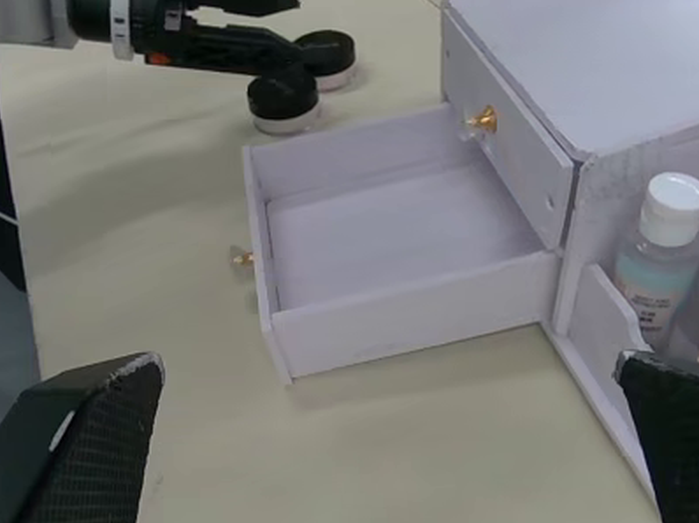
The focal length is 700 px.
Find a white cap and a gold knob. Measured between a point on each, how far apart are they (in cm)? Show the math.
White cap: at (677, 200), depth ≈ 25.3 cm
Gold knob: at (485, 121), depth ≈ 33.8 cm
Difference in the image plane ≈ 7.3 cm
Depth difference = 33.8 − 25.3 = 8.5 cm
Straight-line distance = √(difference in the image plane² + depth difference²) = √(7.3² + 8.5²) = 11.2 cm
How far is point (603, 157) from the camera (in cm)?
26.3
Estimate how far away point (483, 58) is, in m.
0.331
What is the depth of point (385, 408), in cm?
33.9
